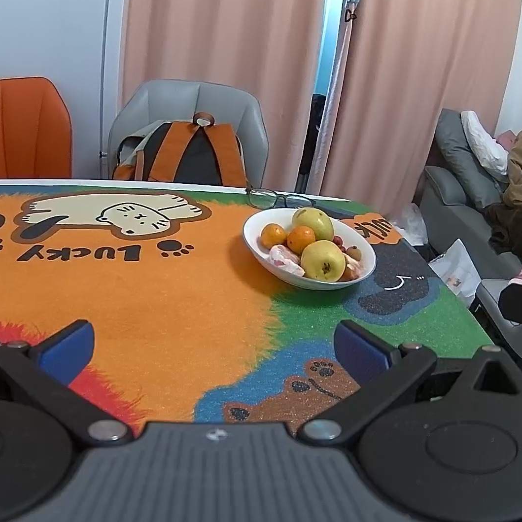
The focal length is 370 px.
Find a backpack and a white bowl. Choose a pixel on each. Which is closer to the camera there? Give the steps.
Backpack: pixel (192, 152), depth ~ 97.4 cm
White bowl: pixel (283, 217), depth ~ 60.4 cm
Depths: 60.4 < 97.4
Closer to the camera: white bowl
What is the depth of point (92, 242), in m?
0.529
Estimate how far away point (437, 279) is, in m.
0.554
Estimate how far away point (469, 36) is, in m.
1.629
